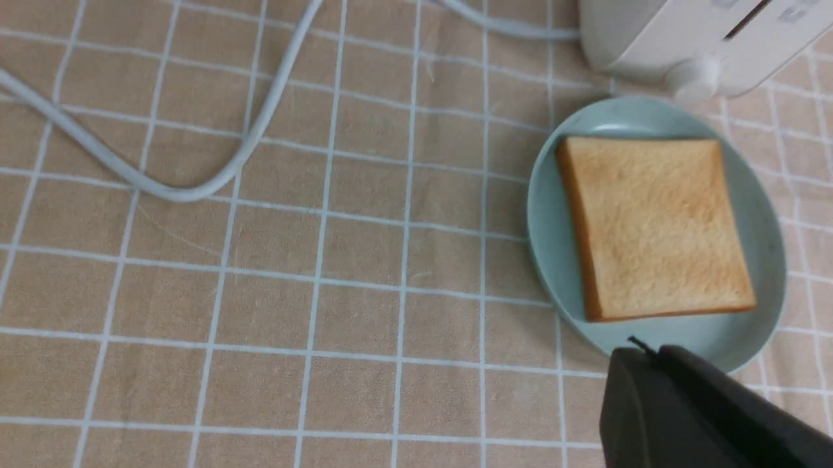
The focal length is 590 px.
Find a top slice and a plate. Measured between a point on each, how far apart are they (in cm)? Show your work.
Top slice: at (660, 254), depth ≈ 35.0 cm
Plate: at (727, 337), depth ≈ 36.1 cm
Difference in the image plane ≈ 6.7 cm
Depth difference = 36.1 − 35.0 = 1.1 cm
Total distance = √(difference in the image plane² + depth difference²) = √(6.7² + 1.1²) = 6.8 cm
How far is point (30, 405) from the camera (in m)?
0.259
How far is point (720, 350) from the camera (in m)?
0.356
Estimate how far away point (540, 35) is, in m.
0.402
